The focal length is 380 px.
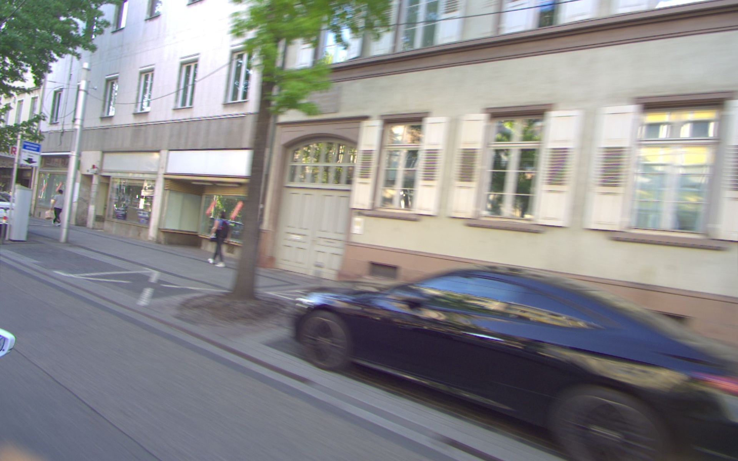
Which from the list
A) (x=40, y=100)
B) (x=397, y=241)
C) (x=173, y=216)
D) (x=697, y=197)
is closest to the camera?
(x=697, y=197)

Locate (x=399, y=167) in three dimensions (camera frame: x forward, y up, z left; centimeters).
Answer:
(1014, 190, -78)

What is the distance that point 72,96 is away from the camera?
69.0ft

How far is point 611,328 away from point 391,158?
8.40m

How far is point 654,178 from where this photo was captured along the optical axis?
7.69m

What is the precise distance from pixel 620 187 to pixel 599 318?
17.2 feet

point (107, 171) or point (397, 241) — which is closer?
point (397, 241)

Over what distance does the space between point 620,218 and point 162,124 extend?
16671 millimetres

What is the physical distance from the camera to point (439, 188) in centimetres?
925

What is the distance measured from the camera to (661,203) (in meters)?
7.49

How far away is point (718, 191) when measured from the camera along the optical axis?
6.59 m

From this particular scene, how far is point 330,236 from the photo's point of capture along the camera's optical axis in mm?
11380

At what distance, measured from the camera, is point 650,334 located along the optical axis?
9.91ft

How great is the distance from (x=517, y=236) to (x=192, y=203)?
46.9 ft

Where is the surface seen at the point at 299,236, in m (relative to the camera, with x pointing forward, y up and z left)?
(12.02, 0.14, 2.25)

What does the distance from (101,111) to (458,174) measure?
1924cm

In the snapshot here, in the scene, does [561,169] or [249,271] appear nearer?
[249,271]

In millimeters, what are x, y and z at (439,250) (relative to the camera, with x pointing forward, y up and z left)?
(9195, -218, -1661)

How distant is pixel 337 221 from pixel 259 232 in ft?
15.5

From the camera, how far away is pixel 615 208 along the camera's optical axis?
24.0 ft

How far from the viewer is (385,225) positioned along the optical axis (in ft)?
32.9

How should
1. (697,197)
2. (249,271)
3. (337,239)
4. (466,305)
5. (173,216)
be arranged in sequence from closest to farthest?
(466,305)
(249,271)
(697,197)
(337,239)
(173,216)

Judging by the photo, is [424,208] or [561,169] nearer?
[561,169]
